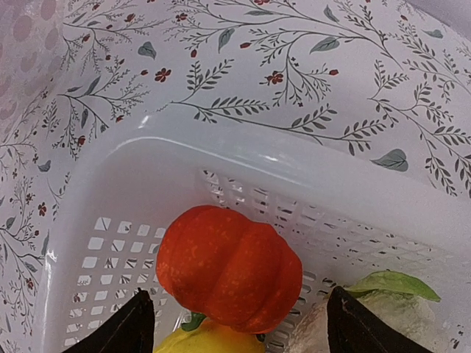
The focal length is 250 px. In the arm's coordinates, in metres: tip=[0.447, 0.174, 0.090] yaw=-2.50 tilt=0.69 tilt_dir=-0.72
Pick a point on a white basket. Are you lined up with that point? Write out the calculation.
White basket: pixel (354, 218)
Spot straight below the gripper: (239, 303)
Gap right in the image: about 0.043 m
Gap up in the image: about 0.032 m
Image right, in the arm's axes = (cos(yaw), sin(yaw)) = (cos(-2.50), sin(-2.50)) = (-0.801, -0.598)
Image up, in the arm's axes = (-sin(yaw), cos(yaw)) = (0.598, -0.801)
Move = gap right * image right + gap up * image up = 0.043 * (-0.801, -0.598) + 0.032 * (0.598, -0.801) = (-0.015, -0.051) m
Target = tip + move = (0.447, 0.174) + (-0.015, -0.051) = (0.432, 0.123) m
Length of the move = sqrt((-0.015)^2 + (-0.051)^2) = 0.053 m
Lined up (within 0.02 m)? 0.053 >= 0.02, so no
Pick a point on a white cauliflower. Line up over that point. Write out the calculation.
White cauliflower: pixel (408, 312)
Spot straight below the gripper: (239, 303)
Gap right in the image: about 0.083 m
Gap up in the image: about -0.019 m
Image right, in the arm's axes = (cos(yaw), sin(yaw)) = (cos(-2.50), sin(-2.50)) = (-0.801, -0.598)
Image up, in the arm's axes = (-sin(yaw), cos(yaw)) = (0.598, -0.801)
Move = gap right * image right + gap up * image up = 0.083 * (-0.801, -0.598) + (-0.019) * (0.598, -0.801) = (-0.078, -0.034) m
Target = tip + move = (0.447, 0.174) + (-0.078, -0.034) = (0.369, 0.140) m
Length of the move = sqrt((-0.078)^2 + (-0.034)^2) = 0.085 m
Lined up to begin with (within 0.02 m)? 0.085 >= 0.02, so no
